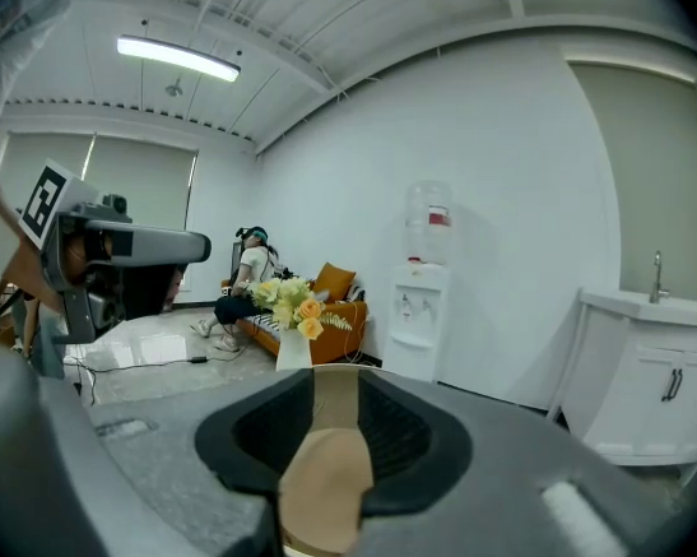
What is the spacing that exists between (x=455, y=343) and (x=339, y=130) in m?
2.277

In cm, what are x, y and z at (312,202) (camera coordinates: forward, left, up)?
(203.7, 39.5, 85.5)

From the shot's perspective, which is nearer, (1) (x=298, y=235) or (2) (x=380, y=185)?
(2) (x=380, y=185)

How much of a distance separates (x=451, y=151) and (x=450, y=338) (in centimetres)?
127.7

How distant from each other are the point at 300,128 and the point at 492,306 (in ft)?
9.980

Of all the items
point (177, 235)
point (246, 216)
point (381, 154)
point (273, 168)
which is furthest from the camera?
point (246, 216)

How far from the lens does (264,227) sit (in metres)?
2.774

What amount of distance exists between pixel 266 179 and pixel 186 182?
1.334 m

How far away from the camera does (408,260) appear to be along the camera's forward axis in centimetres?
112.5

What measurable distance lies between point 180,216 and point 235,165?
4.172 ft

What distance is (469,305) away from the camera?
1094 millimetres

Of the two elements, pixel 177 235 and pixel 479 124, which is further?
pixel 479 124

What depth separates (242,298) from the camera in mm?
1551

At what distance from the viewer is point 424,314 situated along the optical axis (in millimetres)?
980

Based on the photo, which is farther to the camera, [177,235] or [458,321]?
[458,321]

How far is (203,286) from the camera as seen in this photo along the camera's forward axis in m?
2.657

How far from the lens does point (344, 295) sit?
158.5 cm

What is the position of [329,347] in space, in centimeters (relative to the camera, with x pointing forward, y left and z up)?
(131.2, 13.2, -48.5)

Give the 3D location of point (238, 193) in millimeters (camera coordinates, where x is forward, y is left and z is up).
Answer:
(2869, 1886, 1474)

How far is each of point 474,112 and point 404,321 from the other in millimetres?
1521

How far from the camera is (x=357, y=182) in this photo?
5.403 feet

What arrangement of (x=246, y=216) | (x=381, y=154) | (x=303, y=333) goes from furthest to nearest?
(x=246, y=216), (x=381, y=154), (x=303, y=333)

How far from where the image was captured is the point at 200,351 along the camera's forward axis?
4.557 ft
